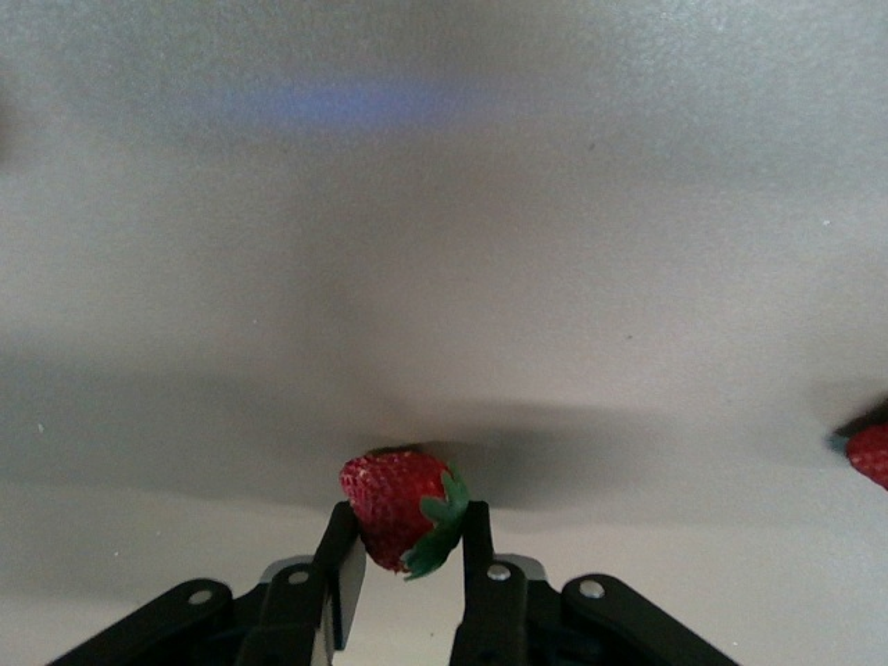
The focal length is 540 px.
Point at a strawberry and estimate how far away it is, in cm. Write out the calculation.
Pixel: (408, 498)
Endpoints: (389, 449), (435, 567)
Apparent span = sqrt((435 - 389)**2 + (567 - 449)**2) = 127 px
True span ~ 3.3 cm
Depth = focal length * true span / apparent span = 540 * 3.3 / 127 = 14.0 cm
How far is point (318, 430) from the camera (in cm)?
15.0
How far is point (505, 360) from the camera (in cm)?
13.3
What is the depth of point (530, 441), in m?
0.147
